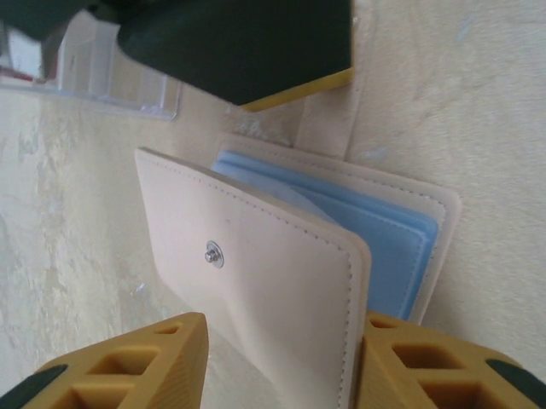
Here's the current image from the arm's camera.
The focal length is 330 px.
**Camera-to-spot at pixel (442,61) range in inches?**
From the viewpoint of this photo, the spot at pixel (442,61) is 4.0 inches away.

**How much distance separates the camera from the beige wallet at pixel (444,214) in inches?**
In camera coordinates, the beige wallet at pixel (444,214) has a depth of 4.0 inches.

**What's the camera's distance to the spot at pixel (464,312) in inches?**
Looking through the camera, the spot at pixel (464,312) is about 3.9 inches away.

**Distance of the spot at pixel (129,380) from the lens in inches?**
The estimated depth of the spot at pixel (129,380) from the camera is 2.4 inches.

